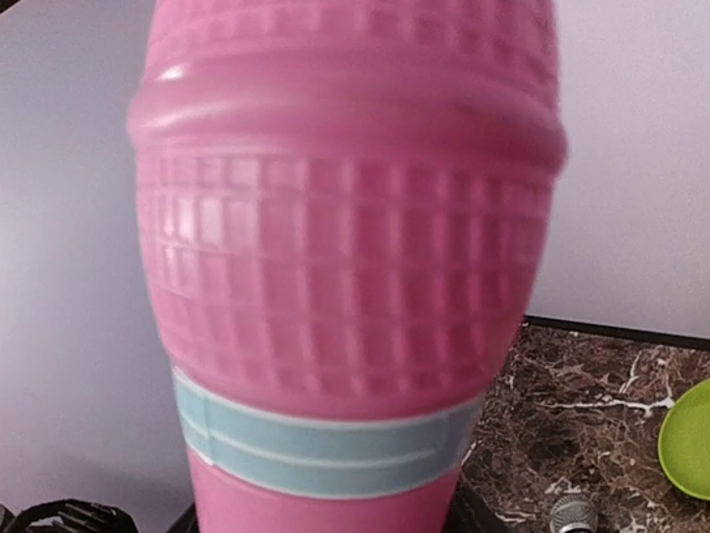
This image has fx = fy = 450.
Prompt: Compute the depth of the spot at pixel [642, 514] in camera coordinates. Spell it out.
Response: Three hundred thirty millimetres

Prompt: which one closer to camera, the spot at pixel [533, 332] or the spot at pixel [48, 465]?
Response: The spot at pixel [48, 465]

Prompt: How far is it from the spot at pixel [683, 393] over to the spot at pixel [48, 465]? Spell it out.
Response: Eight hundred thirty-eight millimetres

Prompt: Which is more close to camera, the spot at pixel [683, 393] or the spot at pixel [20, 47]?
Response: The spot at pixel [683, 393]

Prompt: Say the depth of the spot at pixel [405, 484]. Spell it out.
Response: Sixty millimetres

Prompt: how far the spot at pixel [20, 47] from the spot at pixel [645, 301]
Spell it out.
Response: Nine hundred fifty-eight millimetres

